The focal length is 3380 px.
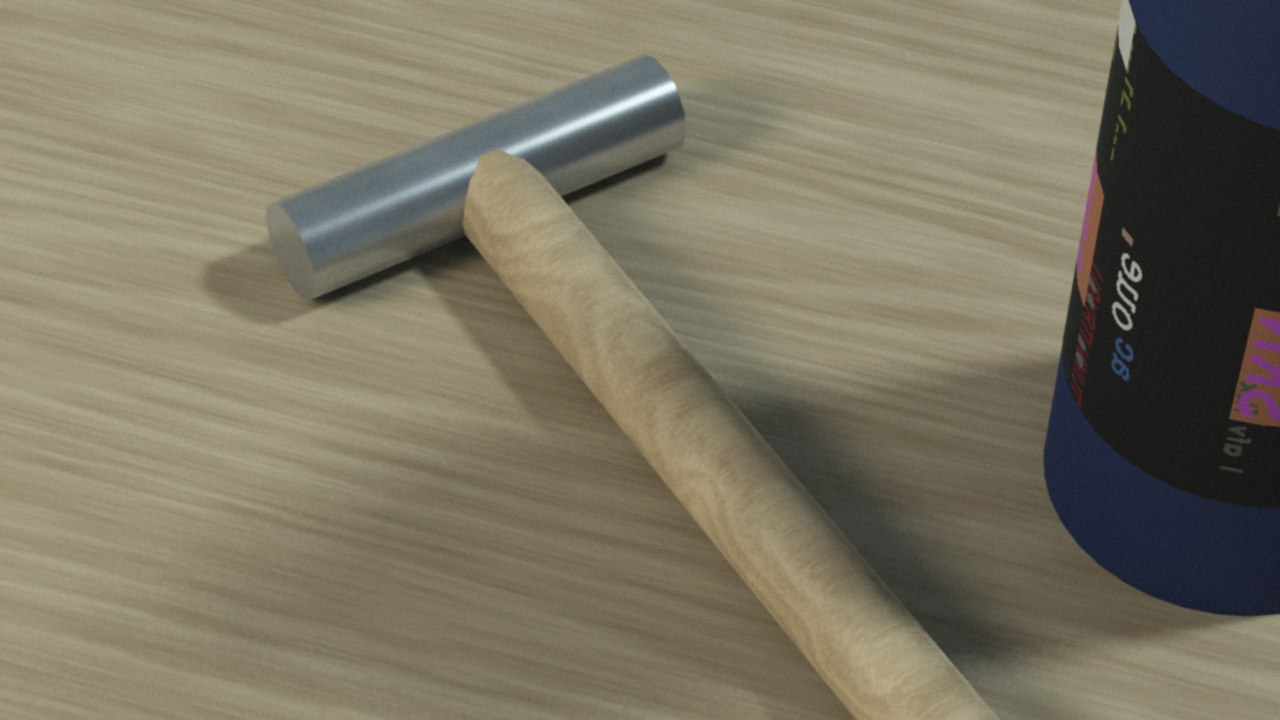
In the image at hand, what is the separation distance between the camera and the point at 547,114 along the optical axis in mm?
871

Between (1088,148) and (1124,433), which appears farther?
(1088,148)

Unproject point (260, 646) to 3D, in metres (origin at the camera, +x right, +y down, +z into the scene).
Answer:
(-0.088, 0.067, 0.786)

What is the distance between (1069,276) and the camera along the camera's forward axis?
87.4 centimetres

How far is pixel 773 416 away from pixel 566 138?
0.306 feet

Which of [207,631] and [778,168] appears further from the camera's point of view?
[778,168]

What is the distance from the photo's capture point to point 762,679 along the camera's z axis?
30.85 inches

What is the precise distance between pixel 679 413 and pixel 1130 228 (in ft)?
0.415

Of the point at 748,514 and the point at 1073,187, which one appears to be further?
the point at 1073,187

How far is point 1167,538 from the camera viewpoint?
2.581 ft

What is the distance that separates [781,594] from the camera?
0.777m

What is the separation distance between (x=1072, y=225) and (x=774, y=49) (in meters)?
0.101

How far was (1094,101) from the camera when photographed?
91.9cm

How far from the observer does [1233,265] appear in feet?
2.357

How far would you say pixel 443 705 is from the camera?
2.546 feet

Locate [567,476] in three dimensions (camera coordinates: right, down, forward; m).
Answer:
(-0.018, 0.028, 0.824)

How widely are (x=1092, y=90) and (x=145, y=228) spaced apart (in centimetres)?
25.9
